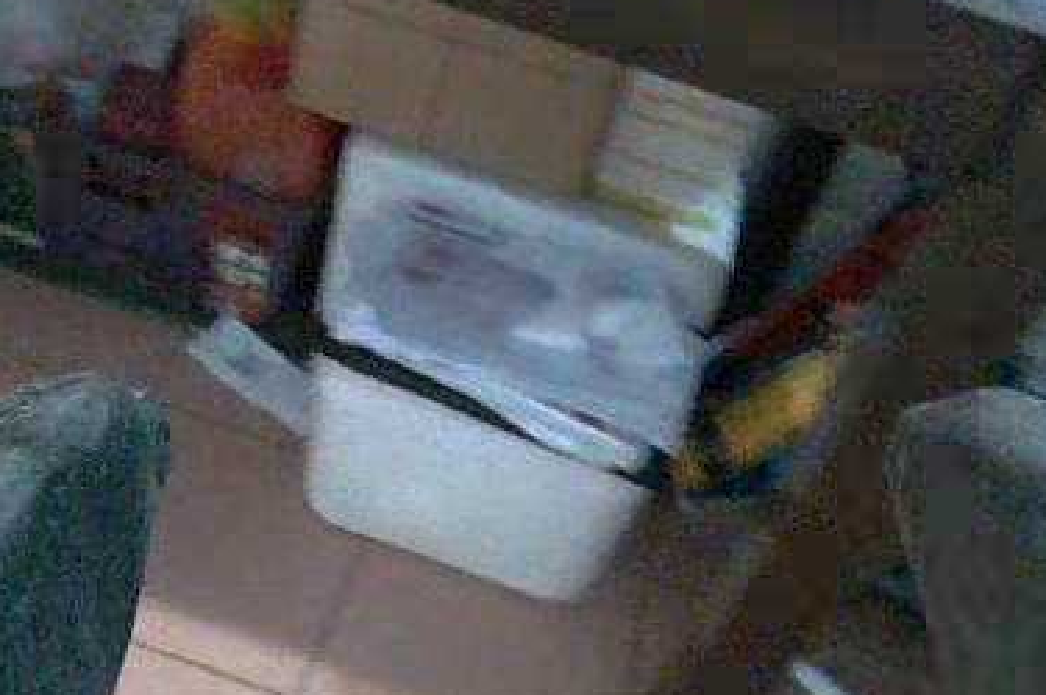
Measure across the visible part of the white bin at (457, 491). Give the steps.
Real span ≈ 28.8 cm
Edge pixels: (313, 435), (614, 552)
Apparent span = √((614 − 313)² + (552 − 435)²) = 323 px
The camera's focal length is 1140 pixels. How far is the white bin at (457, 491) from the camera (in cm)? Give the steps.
Depth = focal length × real span ÷ apparent span = 1140 × 28.8 ÷ 323 = 101.6 cm
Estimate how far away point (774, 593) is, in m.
0.74
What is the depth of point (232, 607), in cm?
99.6
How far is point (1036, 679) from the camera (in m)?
0.08
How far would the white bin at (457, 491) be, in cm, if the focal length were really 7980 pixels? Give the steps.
Depth = focal length × real span ÷ apparent span = 7980 × 28.8 ÷ 323 = 711.5 cm
